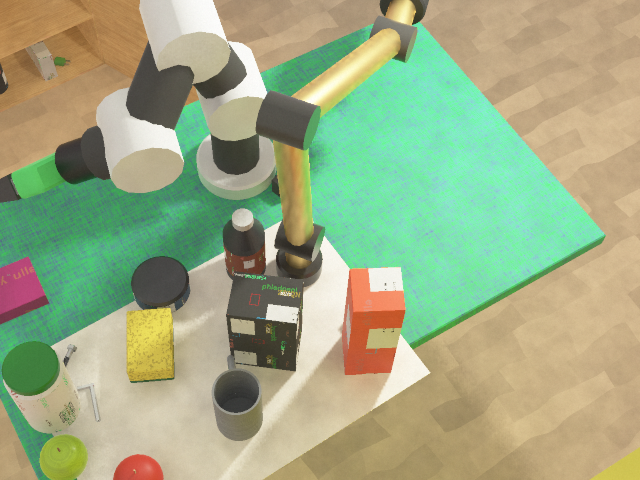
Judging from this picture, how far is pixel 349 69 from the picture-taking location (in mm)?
1224

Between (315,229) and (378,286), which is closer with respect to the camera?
(378,286)

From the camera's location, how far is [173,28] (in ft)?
3.994

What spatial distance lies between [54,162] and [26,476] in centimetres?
102.7

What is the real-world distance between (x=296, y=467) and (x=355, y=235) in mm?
806

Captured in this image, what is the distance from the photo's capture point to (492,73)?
2737mm

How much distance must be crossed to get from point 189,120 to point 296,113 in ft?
1.925

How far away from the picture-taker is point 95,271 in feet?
4.826

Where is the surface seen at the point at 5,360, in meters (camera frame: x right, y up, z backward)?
(-0.400, -0.153, -1.232)

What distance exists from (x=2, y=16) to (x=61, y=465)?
1626mm

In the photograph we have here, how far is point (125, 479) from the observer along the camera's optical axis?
124.8cm

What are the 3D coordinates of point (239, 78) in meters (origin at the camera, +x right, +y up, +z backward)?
(-0.112, 0.226, -1.352)

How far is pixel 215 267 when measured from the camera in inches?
58.24

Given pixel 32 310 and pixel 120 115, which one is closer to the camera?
pixel 120 115

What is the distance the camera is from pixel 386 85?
1676 millimetres

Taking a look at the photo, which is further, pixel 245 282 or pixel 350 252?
pixel 350 252

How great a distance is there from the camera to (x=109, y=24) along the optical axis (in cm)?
253.3
